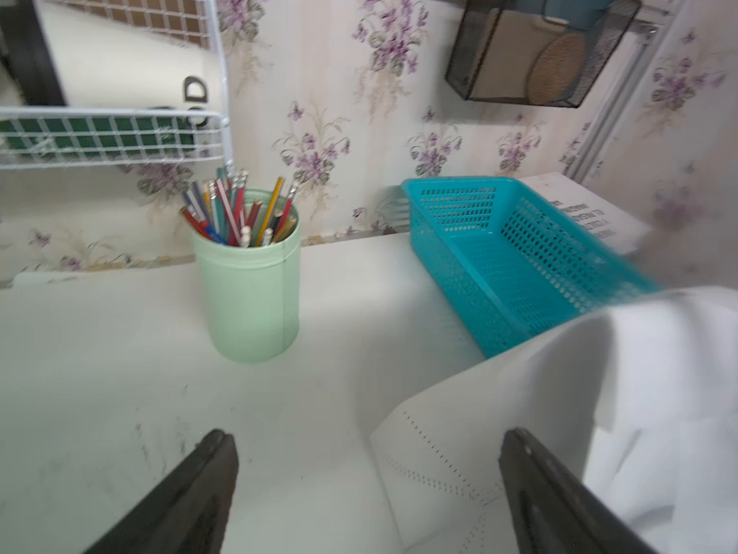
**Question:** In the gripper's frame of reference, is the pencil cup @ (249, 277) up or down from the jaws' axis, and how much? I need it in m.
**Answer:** down by 0.060 meters

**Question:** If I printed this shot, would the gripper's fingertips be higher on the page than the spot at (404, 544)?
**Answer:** yes

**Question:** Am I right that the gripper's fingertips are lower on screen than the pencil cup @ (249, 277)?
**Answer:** yes

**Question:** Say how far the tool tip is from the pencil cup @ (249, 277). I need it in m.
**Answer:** 0.234 meters

